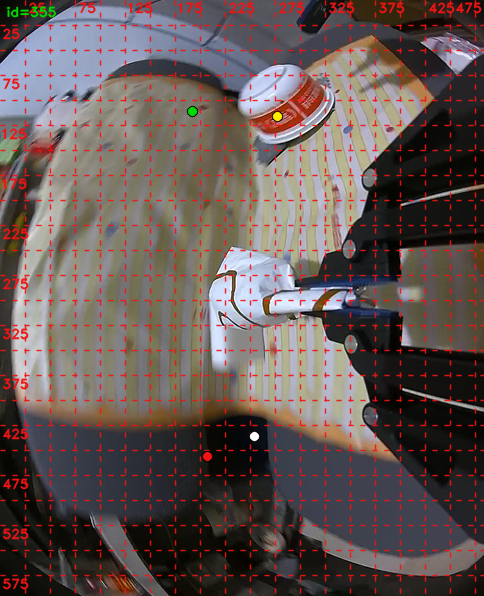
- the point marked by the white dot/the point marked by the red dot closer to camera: point marked by the red dot
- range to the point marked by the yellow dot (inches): 9.3
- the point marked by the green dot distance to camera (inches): 11.6
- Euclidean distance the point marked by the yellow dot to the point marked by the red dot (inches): 18.9
